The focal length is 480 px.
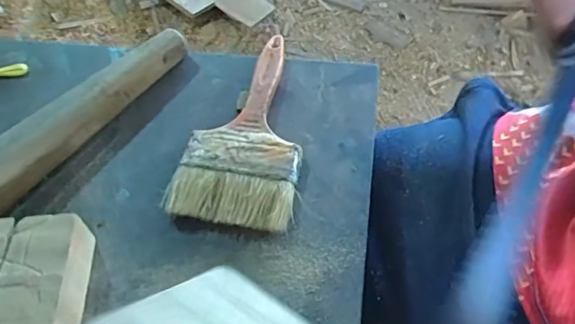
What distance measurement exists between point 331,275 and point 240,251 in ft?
0.213

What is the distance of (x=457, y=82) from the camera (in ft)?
4.666

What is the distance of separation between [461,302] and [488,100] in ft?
0.589

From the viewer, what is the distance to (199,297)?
27.5 centimetres

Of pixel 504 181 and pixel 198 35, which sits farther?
pixel 198 35

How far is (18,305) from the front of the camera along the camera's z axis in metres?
0.289

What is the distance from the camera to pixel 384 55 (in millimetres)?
1499

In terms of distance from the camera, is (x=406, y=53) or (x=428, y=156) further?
(x=406, y=53)

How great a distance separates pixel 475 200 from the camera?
369 millimetres

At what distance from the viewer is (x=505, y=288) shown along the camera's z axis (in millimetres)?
338

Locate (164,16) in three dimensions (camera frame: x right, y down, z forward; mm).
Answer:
(-423, -502, 1671)

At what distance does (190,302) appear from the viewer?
0.881 feet

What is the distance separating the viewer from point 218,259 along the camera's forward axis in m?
0.335

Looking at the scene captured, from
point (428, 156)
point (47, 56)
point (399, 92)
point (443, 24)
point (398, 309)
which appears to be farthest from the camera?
point (443, 24)

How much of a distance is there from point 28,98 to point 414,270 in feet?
1.214

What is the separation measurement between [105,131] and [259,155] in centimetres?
13.7

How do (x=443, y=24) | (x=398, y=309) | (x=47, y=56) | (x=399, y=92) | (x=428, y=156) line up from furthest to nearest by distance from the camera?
(x=443, y=24)
(x=399, y=92)
(x=47, y=56)
(x=428, y=156)
(x=398, y=309)

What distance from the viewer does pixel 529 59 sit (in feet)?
4.638

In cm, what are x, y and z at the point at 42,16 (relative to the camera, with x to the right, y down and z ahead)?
(-83.7, -49.8, 165.6)

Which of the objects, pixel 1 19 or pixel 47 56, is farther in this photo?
pixel 1 19

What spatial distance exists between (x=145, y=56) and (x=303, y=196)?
0.183 meters

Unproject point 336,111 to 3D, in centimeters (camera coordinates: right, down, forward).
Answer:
(4.1, -4.2, 40.3)

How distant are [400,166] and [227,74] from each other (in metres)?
0.171
